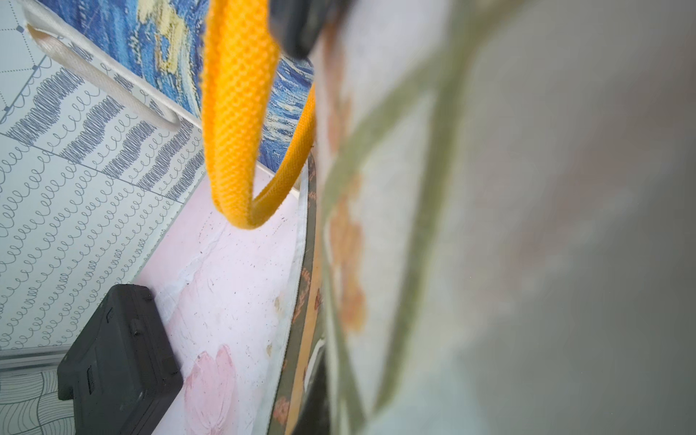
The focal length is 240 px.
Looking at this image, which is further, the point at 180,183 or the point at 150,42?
the point at 180,183

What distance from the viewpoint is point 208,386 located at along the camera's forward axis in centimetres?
35.9

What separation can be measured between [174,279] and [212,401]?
0.230m

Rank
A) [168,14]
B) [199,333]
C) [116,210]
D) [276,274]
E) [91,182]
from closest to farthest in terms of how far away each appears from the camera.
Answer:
[168,14] → [276,274] → [199,333] → [91,182] → [116,210]

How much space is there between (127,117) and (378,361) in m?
0.587

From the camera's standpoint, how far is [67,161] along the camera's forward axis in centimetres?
41.2

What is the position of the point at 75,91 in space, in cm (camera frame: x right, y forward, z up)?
(-42.2, 38.4, 17.7)

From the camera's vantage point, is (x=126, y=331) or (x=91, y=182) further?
(x=91, y=182)

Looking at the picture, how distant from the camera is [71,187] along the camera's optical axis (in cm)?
43.0

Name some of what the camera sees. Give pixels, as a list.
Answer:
- canvas bag [527, 226]

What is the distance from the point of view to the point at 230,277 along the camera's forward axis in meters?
0.409

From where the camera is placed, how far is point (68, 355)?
0.438 meters

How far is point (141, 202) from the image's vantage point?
51.5 cm

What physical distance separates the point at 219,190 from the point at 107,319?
532 millimetres

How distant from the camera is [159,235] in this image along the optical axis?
569 mm

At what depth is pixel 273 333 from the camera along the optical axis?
0.339 meters

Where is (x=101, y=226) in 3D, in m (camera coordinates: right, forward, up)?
(-0.481, 0.485, -0.028)

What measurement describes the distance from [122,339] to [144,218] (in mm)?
245
